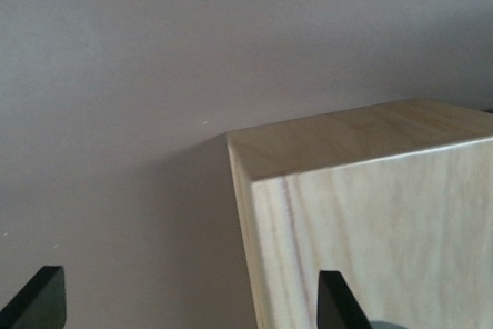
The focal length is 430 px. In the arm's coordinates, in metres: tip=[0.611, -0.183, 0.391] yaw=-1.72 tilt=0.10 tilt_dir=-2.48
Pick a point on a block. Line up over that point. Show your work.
Block: at (413, 197)
Where the gripper would land: (188, 133)
Error right in the image ≈ 0.191 m
Error up in the image ≈ -0.028 m
Image right, in the arm's axes = (cos(yaw), sin(yaw)) = (cos(-1.72), sin(-1.72)) = (-0.149, -0.989)
Image up, in the arm's axes = (-sin(yaw), cos(yaw)) = (0.989, -0.149)
Move = error right × image right + error up × image up = 0.191 × (-0.149, -0.989) + (-0.028) × (0.989, -0.149) = (-0.056, -0.185) m
Goal = tip + move = (0.611, -0.183) + (-0.056, -0.185) = (0.555, -0.368) m
Length of the move = √((-0.056)² + (-0.185)²) = 0.193 m
Lined up already (within 0.02 m)? 0.193 ≥ 0.02, so no
